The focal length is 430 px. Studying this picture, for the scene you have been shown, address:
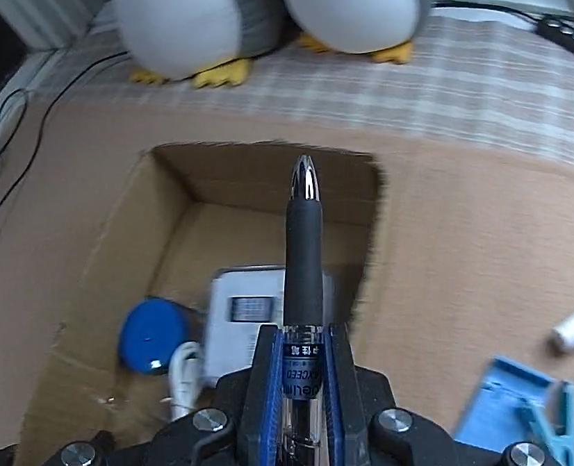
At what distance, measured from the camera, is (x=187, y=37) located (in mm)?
355

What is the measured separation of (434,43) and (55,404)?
40.1 centimetres

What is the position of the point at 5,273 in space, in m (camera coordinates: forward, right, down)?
(0.377, -0.293, 0.044)

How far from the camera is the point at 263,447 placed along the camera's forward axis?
72 mm

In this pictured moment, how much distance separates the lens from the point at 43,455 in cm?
21.6

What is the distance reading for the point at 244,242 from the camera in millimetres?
288

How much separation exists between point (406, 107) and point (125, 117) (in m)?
0.287

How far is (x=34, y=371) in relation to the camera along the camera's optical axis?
0.307 metres

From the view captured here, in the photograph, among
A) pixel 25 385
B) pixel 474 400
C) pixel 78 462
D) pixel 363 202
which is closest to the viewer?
pixel 78 462

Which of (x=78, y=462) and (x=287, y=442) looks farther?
(x=287, y=442)

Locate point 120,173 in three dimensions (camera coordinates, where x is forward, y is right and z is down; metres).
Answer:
(0.378, -0.156, -0.055)

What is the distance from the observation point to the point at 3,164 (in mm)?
488

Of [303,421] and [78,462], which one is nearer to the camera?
[78,462]

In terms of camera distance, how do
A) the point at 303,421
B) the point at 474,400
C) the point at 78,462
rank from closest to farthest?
the point at 78,462
the point at 303,421
the point at 474,400

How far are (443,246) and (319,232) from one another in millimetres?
140

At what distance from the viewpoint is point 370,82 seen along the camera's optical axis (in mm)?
331

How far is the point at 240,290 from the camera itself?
0.237 m

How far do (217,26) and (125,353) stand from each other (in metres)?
0.281

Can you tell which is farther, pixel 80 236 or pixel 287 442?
pixel 80 236

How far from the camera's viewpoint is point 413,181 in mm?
272

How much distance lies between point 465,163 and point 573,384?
6.17 inches

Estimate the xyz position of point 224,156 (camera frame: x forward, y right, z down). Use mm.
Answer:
(263, -39, -48)

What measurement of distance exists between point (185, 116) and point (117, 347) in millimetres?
220
